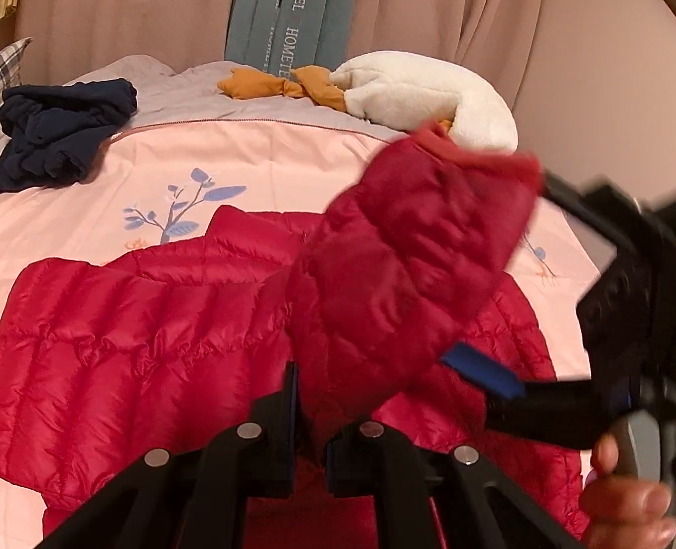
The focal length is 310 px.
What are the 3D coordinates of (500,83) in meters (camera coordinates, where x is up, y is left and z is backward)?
(0.892, -0.774, -1.075)

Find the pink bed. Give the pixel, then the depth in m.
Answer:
(75, 208), 0.304 m

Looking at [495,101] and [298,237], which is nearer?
[298,237]

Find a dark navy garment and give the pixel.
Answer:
[61,129]

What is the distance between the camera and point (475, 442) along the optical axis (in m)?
0.177

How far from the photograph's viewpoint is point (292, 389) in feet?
0.297

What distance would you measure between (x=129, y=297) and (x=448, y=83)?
71.1 cm

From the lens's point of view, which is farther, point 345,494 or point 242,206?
point 242,206

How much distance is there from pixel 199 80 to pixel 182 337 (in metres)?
0.906

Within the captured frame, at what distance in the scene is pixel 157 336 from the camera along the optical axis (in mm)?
164

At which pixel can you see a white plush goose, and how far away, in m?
[423,94], 0.578 m

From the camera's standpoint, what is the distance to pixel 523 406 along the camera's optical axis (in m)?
0.122

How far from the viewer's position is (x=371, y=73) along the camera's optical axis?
583 mm

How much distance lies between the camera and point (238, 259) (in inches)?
10.34

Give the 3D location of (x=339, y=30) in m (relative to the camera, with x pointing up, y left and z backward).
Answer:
(0.926, -0.033, -0.889)

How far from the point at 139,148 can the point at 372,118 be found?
1.632ft

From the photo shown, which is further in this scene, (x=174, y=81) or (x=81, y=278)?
(x=174, y=81)

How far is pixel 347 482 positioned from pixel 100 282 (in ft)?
0.673

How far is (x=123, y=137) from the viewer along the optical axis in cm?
39.0

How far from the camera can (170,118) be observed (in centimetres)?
43.1
